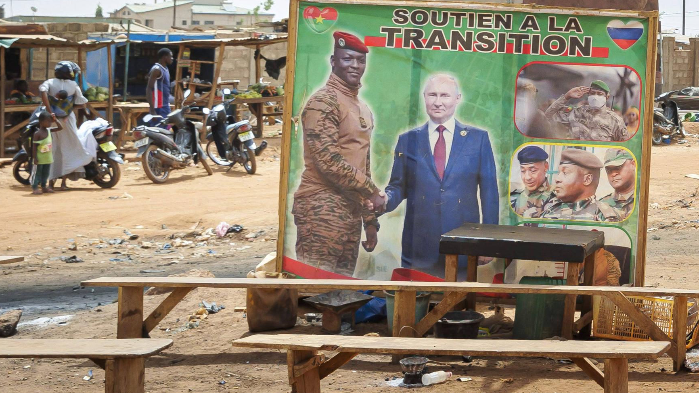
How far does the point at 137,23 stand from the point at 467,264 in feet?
78.2

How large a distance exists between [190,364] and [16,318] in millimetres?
1663

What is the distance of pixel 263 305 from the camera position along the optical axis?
599 cm

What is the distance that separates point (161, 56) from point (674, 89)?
85.8 ft

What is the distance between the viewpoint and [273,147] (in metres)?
18.3

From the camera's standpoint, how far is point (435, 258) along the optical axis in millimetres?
6255

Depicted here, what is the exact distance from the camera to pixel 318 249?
251 inches

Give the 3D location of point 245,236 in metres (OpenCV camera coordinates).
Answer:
(-1.32, 0.50, 10.18)

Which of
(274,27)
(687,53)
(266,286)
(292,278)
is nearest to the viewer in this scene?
(266,286)

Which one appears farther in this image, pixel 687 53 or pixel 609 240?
pixel 687 53

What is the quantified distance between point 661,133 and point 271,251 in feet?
42.9

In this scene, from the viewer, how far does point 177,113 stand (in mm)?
13549

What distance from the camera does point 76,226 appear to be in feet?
34.8

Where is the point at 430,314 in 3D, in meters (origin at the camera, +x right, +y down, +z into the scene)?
(0.53, 0.78, 5.29)

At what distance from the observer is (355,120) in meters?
6.21

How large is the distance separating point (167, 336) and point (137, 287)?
78 centimetres

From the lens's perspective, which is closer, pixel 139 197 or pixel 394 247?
pixel 394 247

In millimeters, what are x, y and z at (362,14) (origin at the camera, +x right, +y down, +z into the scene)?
(101, -1401, 6148)

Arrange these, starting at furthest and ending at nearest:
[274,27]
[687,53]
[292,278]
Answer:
[687,53]
[274,27]
[292,278]

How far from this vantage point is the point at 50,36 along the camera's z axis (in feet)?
52.3

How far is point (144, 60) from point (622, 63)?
1920 centimetres

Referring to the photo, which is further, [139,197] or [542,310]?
[139,197]

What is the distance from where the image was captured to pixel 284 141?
6315 millimetres
